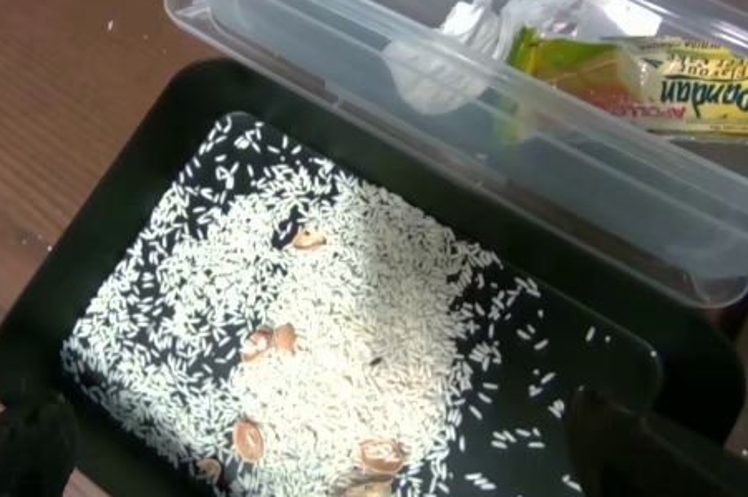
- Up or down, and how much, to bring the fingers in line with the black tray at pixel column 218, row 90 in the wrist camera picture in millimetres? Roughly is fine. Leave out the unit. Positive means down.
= -14
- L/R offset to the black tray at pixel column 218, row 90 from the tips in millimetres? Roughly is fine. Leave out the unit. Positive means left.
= 49
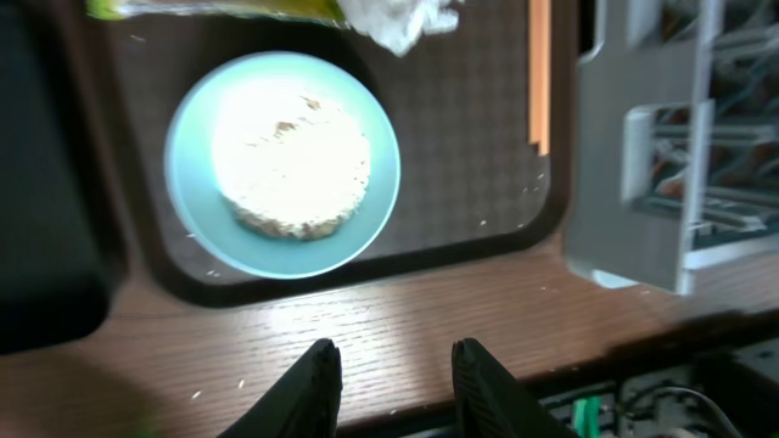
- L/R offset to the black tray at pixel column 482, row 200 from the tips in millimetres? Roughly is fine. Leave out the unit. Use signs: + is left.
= -66
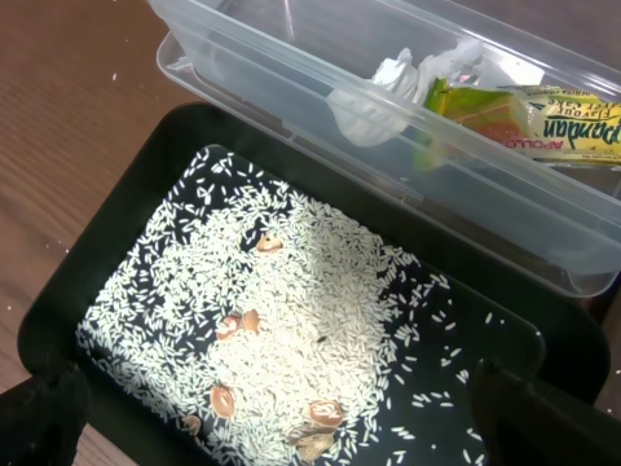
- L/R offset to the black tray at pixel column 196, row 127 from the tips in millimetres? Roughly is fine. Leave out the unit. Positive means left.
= 51
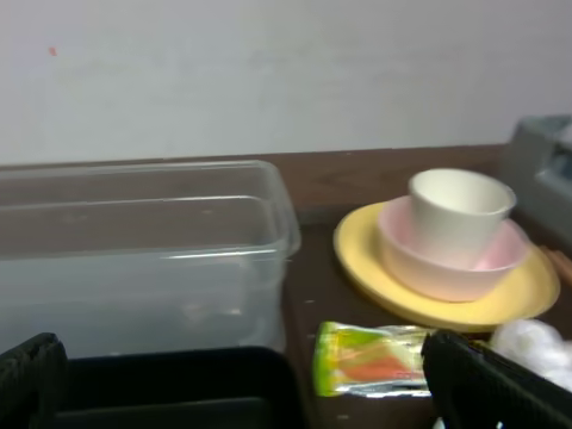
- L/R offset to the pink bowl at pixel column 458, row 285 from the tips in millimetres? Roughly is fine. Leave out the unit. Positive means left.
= -172
